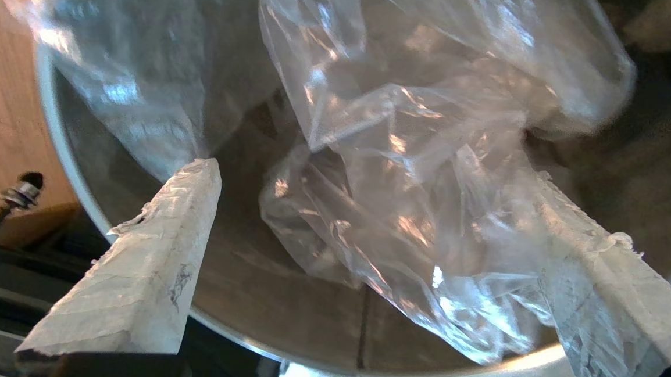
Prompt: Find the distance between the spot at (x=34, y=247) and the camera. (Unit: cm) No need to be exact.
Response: 41 centimeters

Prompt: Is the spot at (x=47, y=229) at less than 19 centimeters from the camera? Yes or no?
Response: no

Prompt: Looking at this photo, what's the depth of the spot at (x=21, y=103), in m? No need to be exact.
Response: 0.49 meters

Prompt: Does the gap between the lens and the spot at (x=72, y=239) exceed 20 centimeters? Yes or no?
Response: yes

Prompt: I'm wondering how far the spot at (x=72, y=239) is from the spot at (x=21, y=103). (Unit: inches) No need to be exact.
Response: 8 inches

